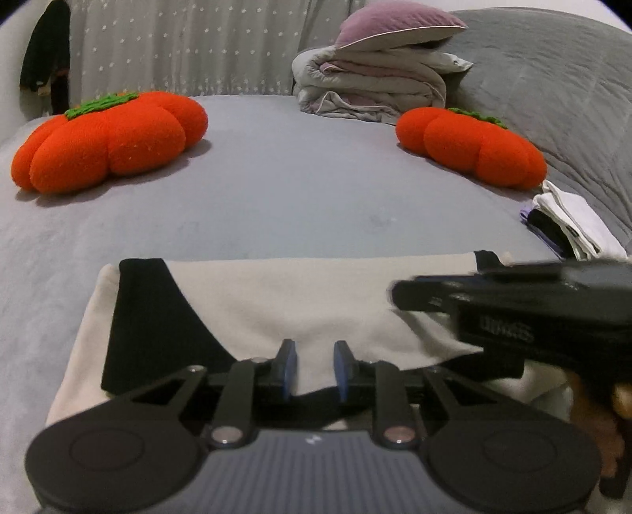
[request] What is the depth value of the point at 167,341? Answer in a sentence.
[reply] The distance between the camera and the point at 167,341 comes out to 14.6 centimeters.
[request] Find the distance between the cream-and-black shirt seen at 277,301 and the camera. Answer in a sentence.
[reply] The range from the camera to the cream-and-black shirt seen at 277,301 is 18.6 centimeters.
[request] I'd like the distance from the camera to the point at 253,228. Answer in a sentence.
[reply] The point at 253,228 has a depth from the camera of 28.4 centimeters.
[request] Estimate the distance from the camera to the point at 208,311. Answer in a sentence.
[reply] From the lens, the point at 208,311 is about 16.7 centimeters away.
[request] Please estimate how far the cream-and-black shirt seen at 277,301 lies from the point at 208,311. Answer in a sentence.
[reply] The point at 208,311 lies at a distance from the cream-and-black shirt seen at 277,301 of about 4.4 centimeters.
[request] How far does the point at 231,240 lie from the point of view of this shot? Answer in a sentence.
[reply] In this image, the depth of the point at 231,240 is roughly 26.3 centimeters.
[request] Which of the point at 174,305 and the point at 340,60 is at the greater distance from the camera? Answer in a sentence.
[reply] Between the point at 174,305 and the point at 340,60, the more distant from the lens is the point at 340,60.
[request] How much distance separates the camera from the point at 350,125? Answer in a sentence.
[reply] The point at 350,125 sits 76.6 centimeters from the camera.
